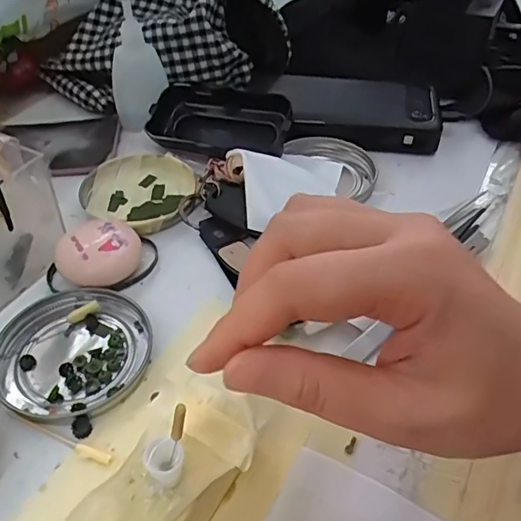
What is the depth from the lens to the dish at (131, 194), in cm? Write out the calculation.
Opposite edges: (78, 188), (198, 188)
True size across the line of sight ~ 8.4 cm
Size in the image = 198 - 78 = 120 px
Focal length ~ 530 px
Distance = focal length * true size / size in the image = 530 * 8.4 / 120 = 37.1 cm
